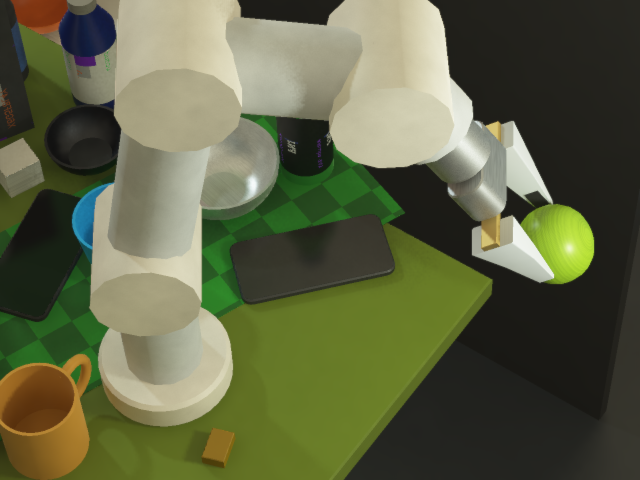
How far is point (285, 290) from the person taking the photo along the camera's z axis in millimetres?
1816

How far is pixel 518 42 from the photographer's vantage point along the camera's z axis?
6.781 feet

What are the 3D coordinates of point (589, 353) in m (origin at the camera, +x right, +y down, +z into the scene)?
(0.360, 0.152, 2.428)

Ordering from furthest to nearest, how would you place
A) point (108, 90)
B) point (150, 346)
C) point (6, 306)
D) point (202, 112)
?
point (108, 90), point (6, 306), point (150, 346), point (202, 112)

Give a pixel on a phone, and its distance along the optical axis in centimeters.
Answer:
[39, 257], 185.1 centimeters

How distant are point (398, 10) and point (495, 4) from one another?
0.632m

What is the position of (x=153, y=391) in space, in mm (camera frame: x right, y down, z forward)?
(-157, 143, 1718)

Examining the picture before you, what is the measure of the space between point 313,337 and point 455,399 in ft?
2.637

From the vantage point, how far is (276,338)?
1793 mm

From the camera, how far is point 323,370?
5.803 ft

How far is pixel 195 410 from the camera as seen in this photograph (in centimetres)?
172.3

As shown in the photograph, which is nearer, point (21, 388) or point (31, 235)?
point (21, 388)

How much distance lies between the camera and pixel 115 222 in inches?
61.07

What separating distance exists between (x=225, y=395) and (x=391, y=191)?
0.751 m

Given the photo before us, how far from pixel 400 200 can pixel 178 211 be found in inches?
37.90

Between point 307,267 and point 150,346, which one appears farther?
point 307,267

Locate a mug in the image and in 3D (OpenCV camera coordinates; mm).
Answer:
(40, 410), at (-268, 164, 1746)

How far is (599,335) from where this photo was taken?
2.383m

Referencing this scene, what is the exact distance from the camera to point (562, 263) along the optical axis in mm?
1596
